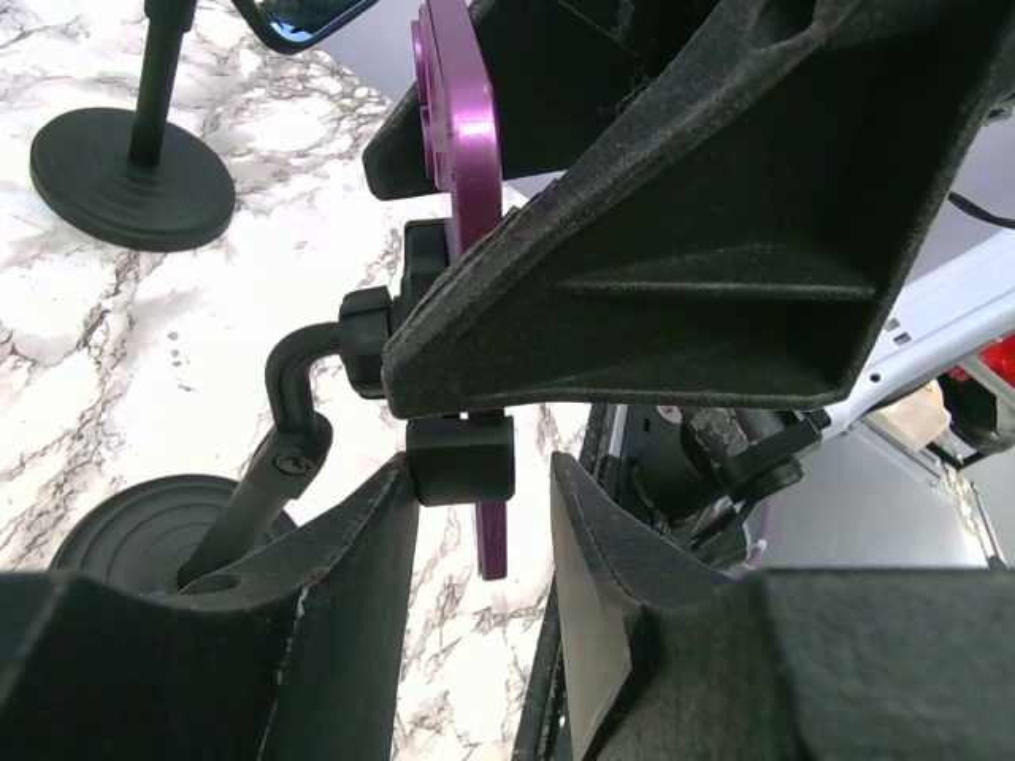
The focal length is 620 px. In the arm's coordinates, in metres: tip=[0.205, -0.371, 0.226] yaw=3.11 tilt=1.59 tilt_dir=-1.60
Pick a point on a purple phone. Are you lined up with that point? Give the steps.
Purple phone: pixel (455, 94)
Going straight down, the gripper lands at: (484, 467)
Error right in the image ≈ -0.044 m
Error up in the image ≈ 0.007 m
Image right, in the arm's axes = (cos(yaw), sin(yaw)) = (cos(3.11), sin(3.11)) = (-1.000, 0.032)
Image up, in the arm's axes = (-sin(yaw), cos(yaw)) = (-0.032, -1.000)
Move = error right * image right + error up * image up = -0.044 * (-1.000, 0.032) + 0.007 * (-0.032, -1.000) = (0.044, -0.008) m
Goal = tip + move = (0.205, -0.371) + (0.044, -0.008) = (0.249, -0.379) m
Distance to move = sqrt(0.044^2 + (-0.008)^2) = 0.045 m
Lined up (within 0.02 m)? 0.045 >= 0.02, so no
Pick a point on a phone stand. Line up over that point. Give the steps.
Phone stand: pixel (124, 175)
Going straight down, the gripper lands at: (484, 467)
Error right in the image ≈ -0.162 m
Error up in the image ≈ 0.263 m
Image right, in the arm's axes = (cos(yaw), sin(yaw)) = (cos(3.11), sin(3.11)) = (-1.000, 0.032)
Image up, in the arm's axes = (-sin(yaw), cos(yaw)) = (-0.032, -1.000)
Move = error right * image right + error up * image up = -0.162 * (-1.000, 0.032) + 0.263 * (-0.032, -1.000) = (0.154, -0.268) m
Goal = tip + move = (0.205, -0.371) + (0.154, -0.268) = (0.359, -0.639) m
Distance to move = sqrt(0.154^2 + (-0.268)^2) = 0.309 m
Already lined up (within 0.02 m)? 0.309 >= 0.02, so no
